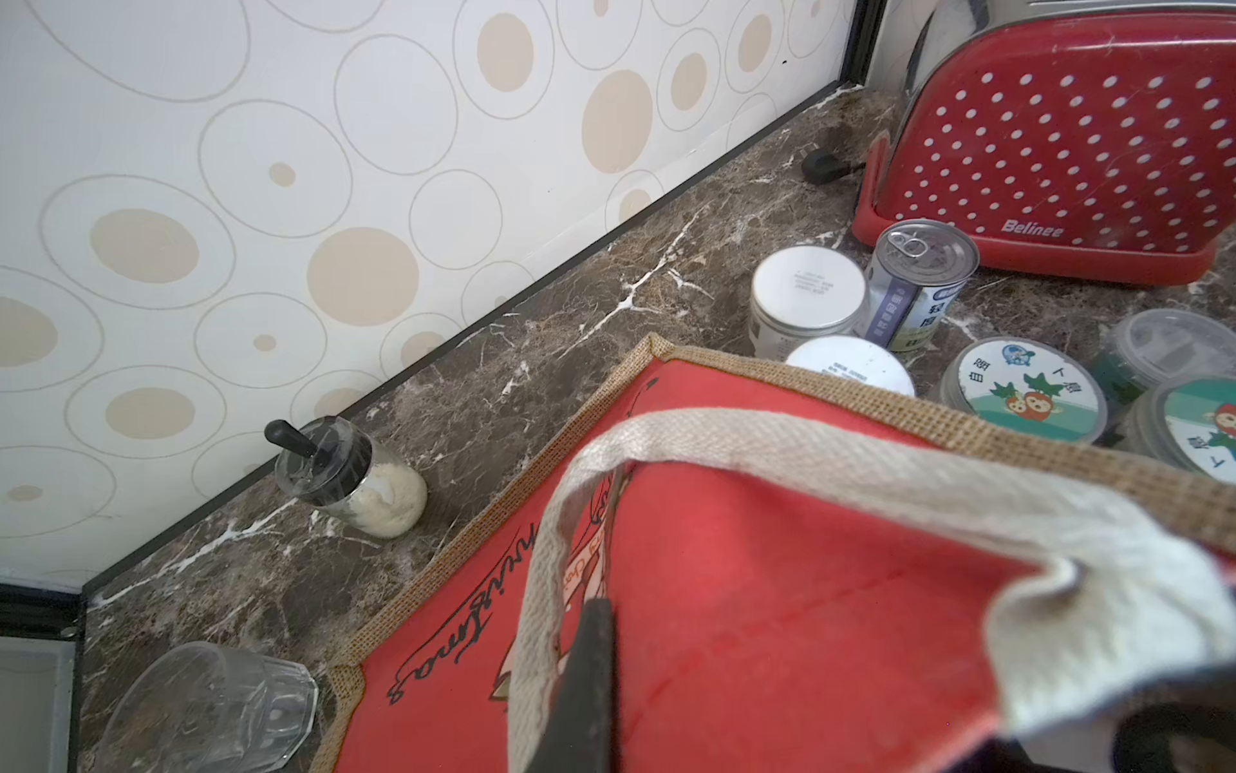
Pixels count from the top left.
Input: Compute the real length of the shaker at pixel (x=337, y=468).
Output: about 5.7 inches
